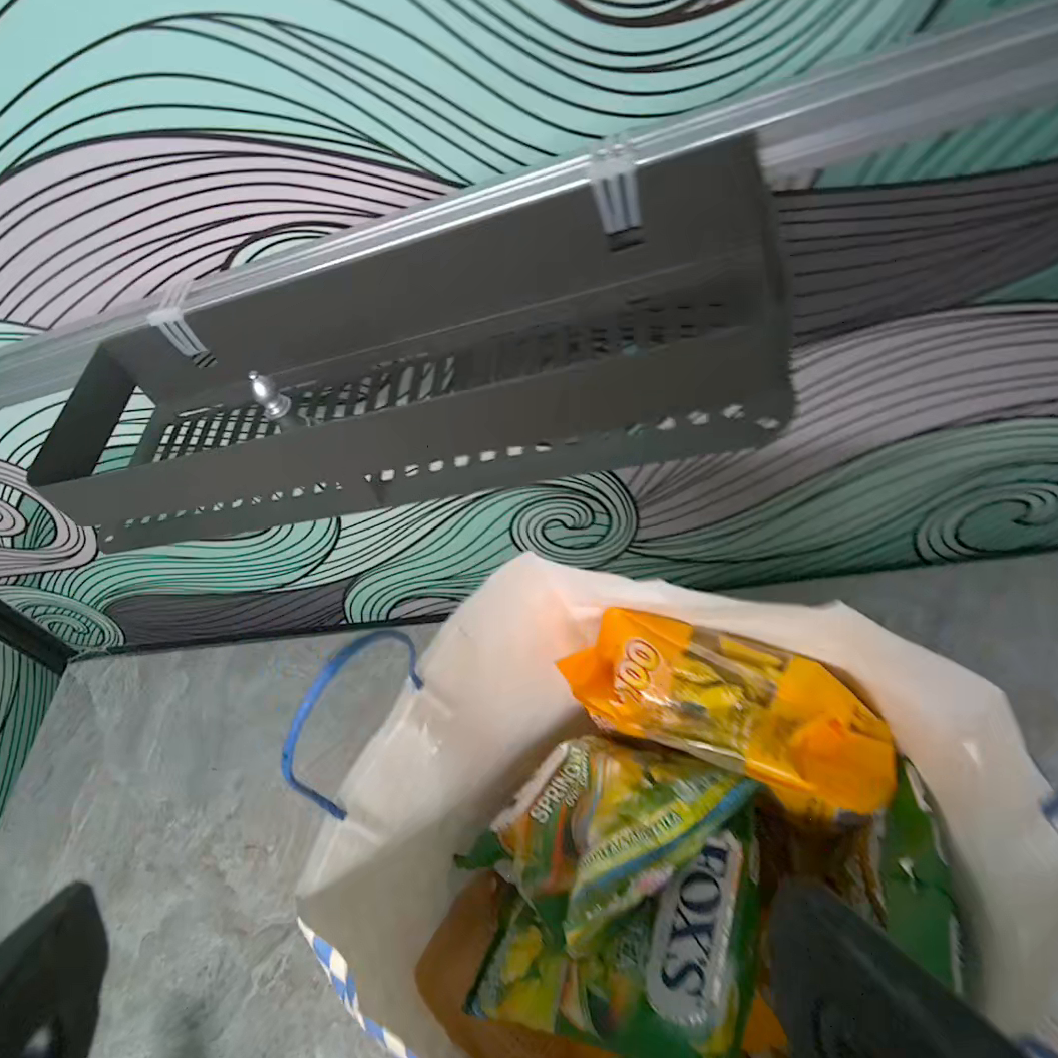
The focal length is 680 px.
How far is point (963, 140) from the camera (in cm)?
33.2
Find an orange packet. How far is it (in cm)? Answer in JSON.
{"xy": [737, 711], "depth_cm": 35.7}
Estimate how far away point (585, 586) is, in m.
0.382
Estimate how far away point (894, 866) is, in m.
0.314
